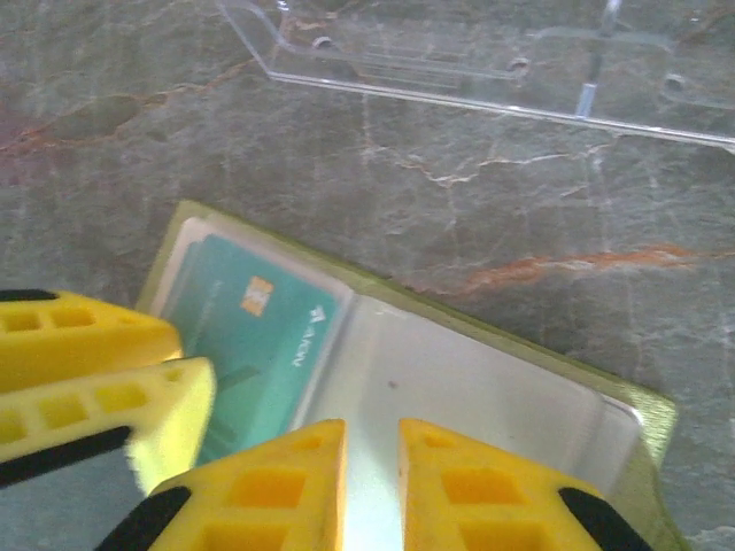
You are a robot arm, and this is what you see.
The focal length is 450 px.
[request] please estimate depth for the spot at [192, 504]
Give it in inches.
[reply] 2.4
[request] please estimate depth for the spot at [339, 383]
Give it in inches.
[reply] 4.9
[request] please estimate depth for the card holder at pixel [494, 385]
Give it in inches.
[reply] 4.4
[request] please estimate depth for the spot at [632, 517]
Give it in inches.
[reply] 4.1
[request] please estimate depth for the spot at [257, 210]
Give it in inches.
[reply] 5.8
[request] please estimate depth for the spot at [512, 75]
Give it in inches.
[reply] 4.9
